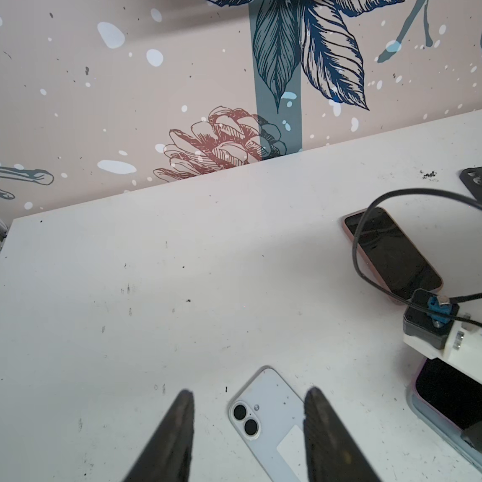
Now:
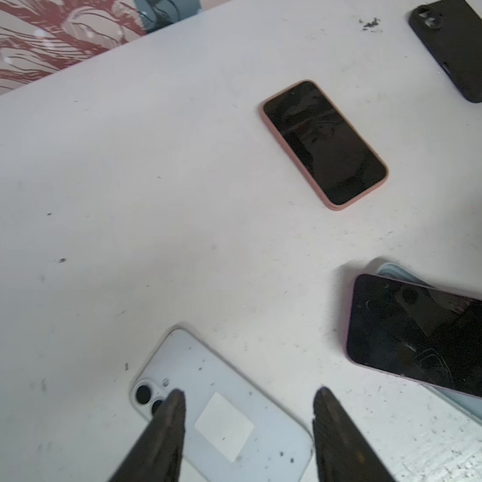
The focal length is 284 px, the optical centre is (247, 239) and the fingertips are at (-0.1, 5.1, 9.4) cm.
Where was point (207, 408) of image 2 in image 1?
[288, 436]
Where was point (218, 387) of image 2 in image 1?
[298, 421]
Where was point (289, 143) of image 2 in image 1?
[363, 248]
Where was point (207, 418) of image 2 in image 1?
[287, 444]
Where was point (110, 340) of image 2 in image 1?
[216, 366]
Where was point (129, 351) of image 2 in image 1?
[229, 377]
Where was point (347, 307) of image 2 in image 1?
[406, 383]
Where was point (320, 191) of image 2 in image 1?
[386, 287]
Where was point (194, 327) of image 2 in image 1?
[280, 370]
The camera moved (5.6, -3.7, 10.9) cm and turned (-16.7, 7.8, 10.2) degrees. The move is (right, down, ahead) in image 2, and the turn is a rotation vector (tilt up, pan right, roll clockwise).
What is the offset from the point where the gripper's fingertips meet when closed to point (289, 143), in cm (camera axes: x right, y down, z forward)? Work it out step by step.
Same point in image 1: (363, 248)
Lens distortion: small
With the camera's turn undone = (363, 248) rotated by (16.7, -7.8, -10.2) degrees = (316, 148)
Parallax in x = 316 - 289 = 27 px
Pixels from centre = 316 - 247 = 69 px
Depth = (focal length × move right - pixels from centre × move ahead) / parallax = (284 × 5.6 - 69 × 10.9) / 27 = (1590.4 - 752.1) / 27 = 838.3 / 27 = 31.0 cm
Right of the camera ≈ 4.7 cm
Down from the camera ≈ -9.8 cm
From the fingertips = (right, down, depth) - fingertips = (4.7, -9.8, 31.0) - (-0.1, 5.1, 9.4) = (4.8, -14.9, 21.6) cm
Between the fingers? no
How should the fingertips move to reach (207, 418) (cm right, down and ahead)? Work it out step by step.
Same point in image 1: (287, 444)
Lens distortion: small
With the camera's turn undone = (287, 444) rotated by (16.7, -7.8, -10.2) degrees = (269, 331)
Parallax in y = 331 - 418 = -87 px
Pixels from centre = 331 - 239 = 92 px
Depth = (focal length × move down - pixels from centre × move ahead) / parallax = (284 × (-3.7) - 92 × 10.9) / (-87) = (-1050.8 - 1002.8) / (-87) = -2053.6 / (-87) = 23.6 cm
Right of the camera ≈ -3.3 cm
Down from the camera ≈ 13.9 cm
From the fingertips = (right, down, depth) - fingertips = (-3.3, 13.9, 23.6) - (-0.1, 5.1, 9.4) = (-3.2, 8.8, 14.2) cm
Between the fingers? no
